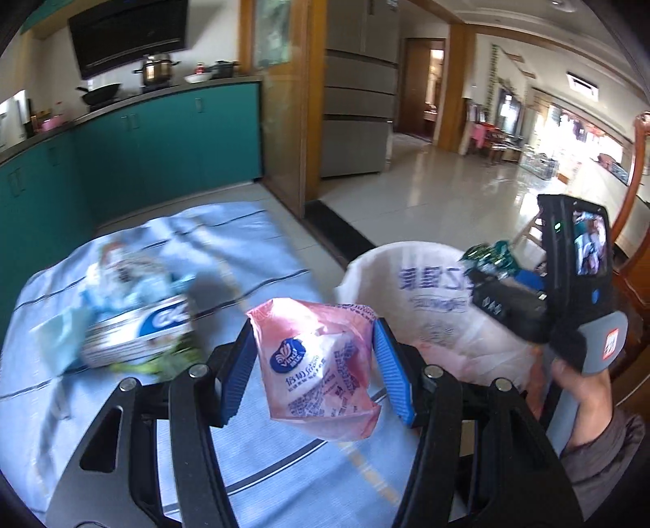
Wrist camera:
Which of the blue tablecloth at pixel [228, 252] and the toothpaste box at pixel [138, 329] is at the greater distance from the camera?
the blue tablecloth
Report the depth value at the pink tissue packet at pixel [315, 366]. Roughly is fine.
4 in
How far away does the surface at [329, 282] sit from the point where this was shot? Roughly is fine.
39 in
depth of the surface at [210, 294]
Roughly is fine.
10 in
